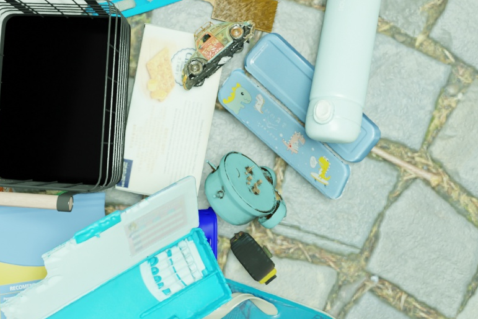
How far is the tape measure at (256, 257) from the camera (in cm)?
72.3
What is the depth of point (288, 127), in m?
0.713
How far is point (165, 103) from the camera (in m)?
0.690
